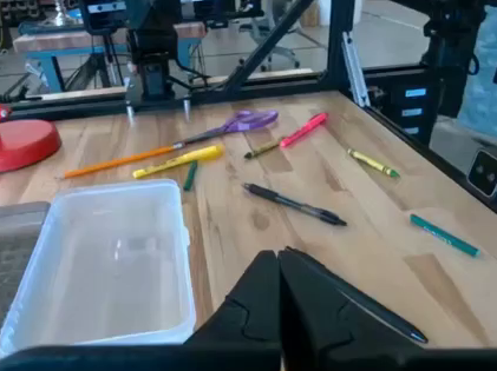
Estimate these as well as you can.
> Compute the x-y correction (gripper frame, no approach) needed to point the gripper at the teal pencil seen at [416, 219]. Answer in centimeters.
right: 16.8 centimeters and down: 9.6 centimeters
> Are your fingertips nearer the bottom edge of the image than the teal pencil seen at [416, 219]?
yes
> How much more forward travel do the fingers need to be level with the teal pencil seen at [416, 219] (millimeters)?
approximately 278 millimeters
